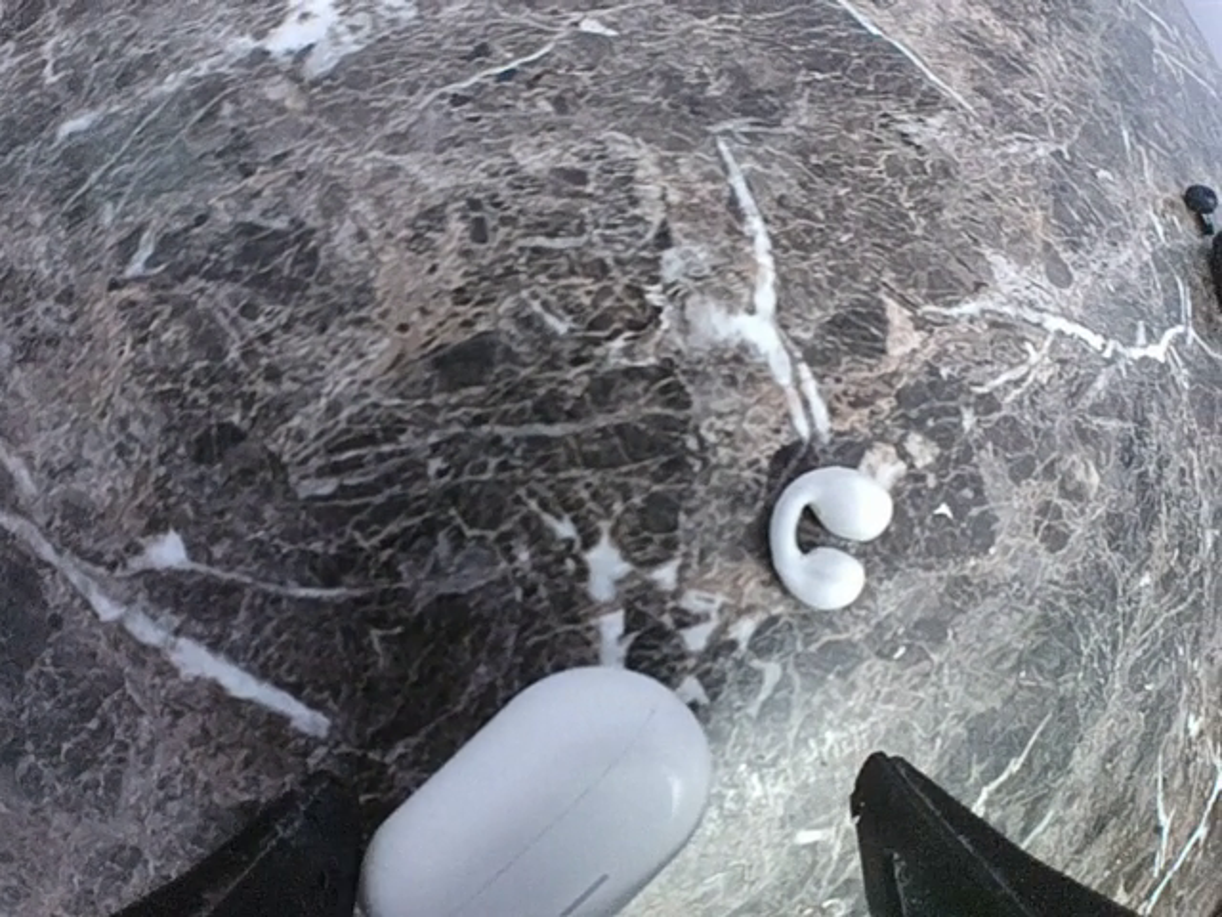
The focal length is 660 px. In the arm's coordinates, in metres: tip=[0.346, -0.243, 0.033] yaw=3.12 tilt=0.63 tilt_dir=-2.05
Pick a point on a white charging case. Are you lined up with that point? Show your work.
White charging case: pixel (554, 816)
Where the gripper would land if it went straight down: (611, 808)
Error right in the image ≈ -0.009 m
Error up in the image ≈ 0.001 m
Image right, in the arm's axes = (cos(yaw), sin(yaw)) = (cos(3.12), sin(3.12)) = (-1.000, 0.022)
Image up, in the arm's axes = (-sin(yaw), cos(yaw)) = (-0.022, -1.000)
Move = error right · image right + error up · image up = -0.009 · (-1.000, 0.022) + 0.001 · (-0.022, -1.000) = (0.009, -0.001) m
New position = tip + move = (0.346, -0.243) + (0.009, -0.001) = (0.355, -0.244) m
Distance to move = √(0.009² + (-0.001)²) = 0.009 m
Lined up (within 0.02 m)? 0.009 < 0.02, so yes
